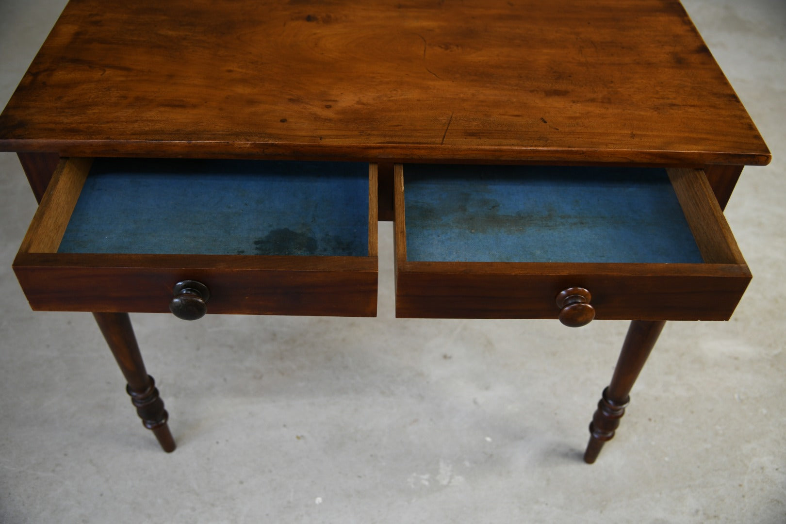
How far is the open drawer at [205, 237] from the point at [546, 49]?
approximately 0.48 m
Any idea how far the point at [680, 227] is from the point at [551, 445]?
approximately 0.46 m
Tell me the distance from the viewpoint to the point at [595, 28].
approximately 1.45 m
What's the range from the camera to the open drawer at [205, 237]?
approximately 1.27 m
I'm trying to figure out if the point at [680, 227] or the point at [551, 445] is closer to the camera. Which?
the point at [680, 227]
